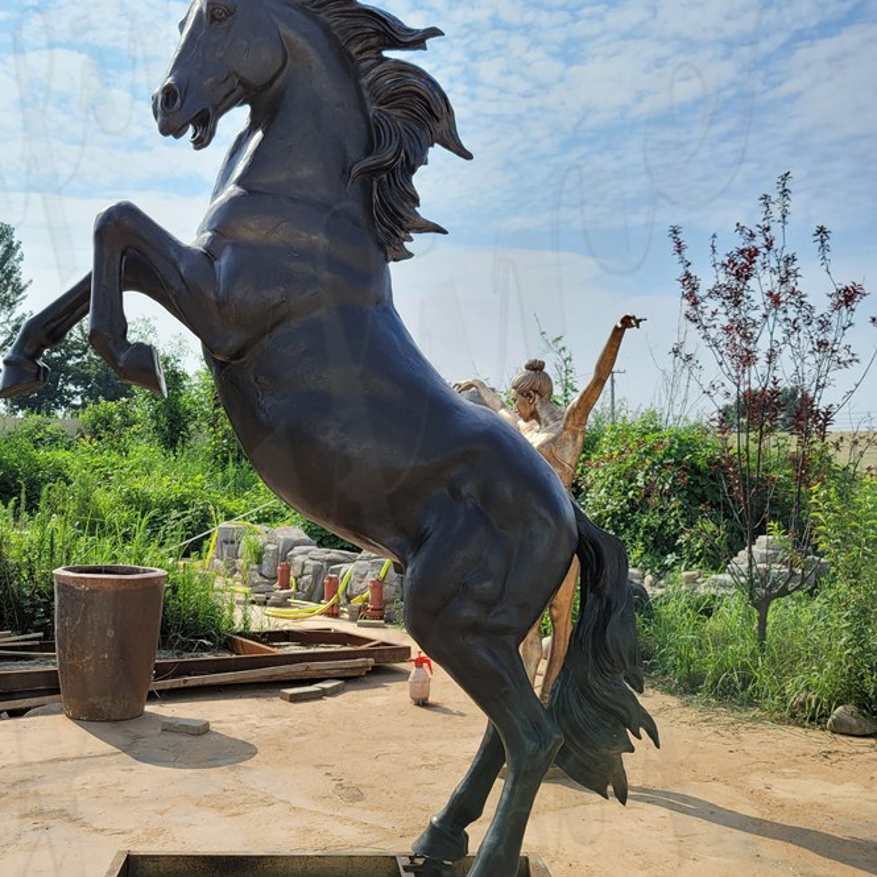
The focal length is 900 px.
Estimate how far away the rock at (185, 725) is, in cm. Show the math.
Edge pixels: (160, 724), (210, 729)
True size: about 30.4 cm
Apparent size = sqrt((210 - 160)^2 + (729 - 724)^2) = 50 px
Depth = focal length * true size / apparent size = 900 * 30.4 / 50 = 547.2 cm
